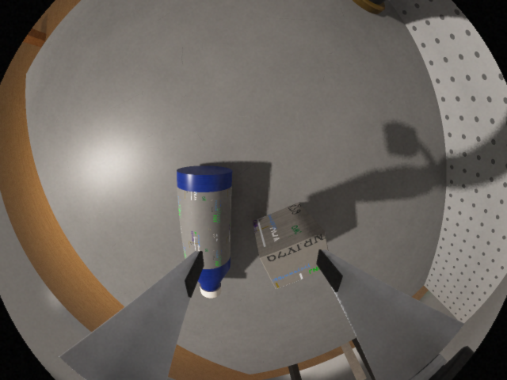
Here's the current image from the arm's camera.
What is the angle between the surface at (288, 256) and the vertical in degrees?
90
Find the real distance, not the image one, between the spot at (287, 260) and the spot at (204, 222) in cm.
8.3
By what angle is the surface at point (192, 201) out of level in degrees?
13
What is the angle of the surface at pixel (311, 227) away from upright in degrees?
0
